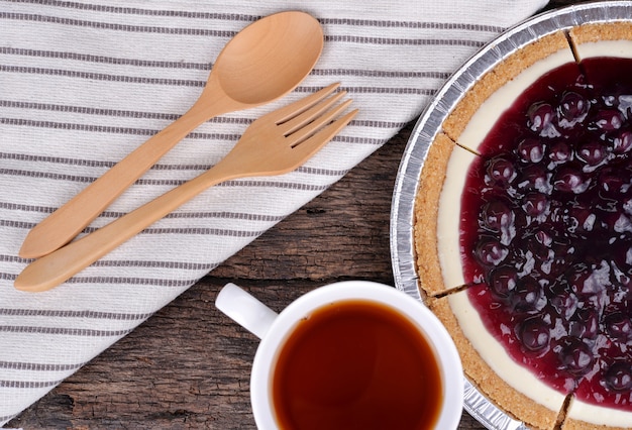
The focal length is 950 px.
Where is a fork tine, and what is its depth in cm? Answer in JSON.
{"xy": [300, 105], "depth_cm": 43.7}
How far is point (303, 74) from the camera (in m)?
0.441
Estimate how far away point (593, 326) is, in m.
0.419
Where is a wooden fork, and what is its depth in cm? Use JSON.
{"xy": [244, 159], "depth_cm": 43.3}
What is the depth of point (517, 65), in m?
0.432
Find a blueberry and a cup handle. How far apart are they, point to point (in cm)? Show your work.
Blueberry: pixel (575, 355), depth: about 41.8 cm
Cup handle: pixel (245, 310), depth: about 40.2 cm
Difference in the image plane: about 14.5 cm
Depth difference = 41.8 - 40.2 = 1.6 cm
Distance = sqrt(difference in the image plane^2 + depth difference^2) = sqrt(14.5^2 + 1.6^2) = 14.6 cm
